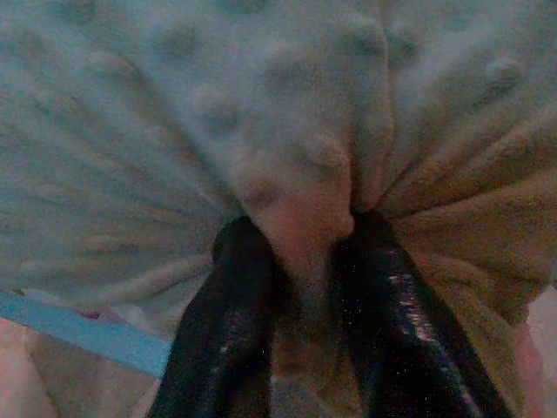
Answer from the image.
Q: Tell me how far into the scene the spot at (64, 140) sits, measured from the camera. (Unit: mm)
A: roughly 84 mm
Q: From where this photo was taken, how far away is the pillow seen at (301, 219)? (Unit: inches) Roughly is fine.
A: roughly 3 in
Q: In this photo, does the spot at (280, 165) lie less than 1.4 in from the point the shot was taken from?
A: no
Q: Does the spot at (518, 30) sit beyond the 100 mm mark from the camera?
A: no
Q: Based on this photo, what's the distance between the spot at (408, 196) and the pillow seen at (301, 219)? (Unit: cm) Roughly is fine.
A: roughly 3 cm
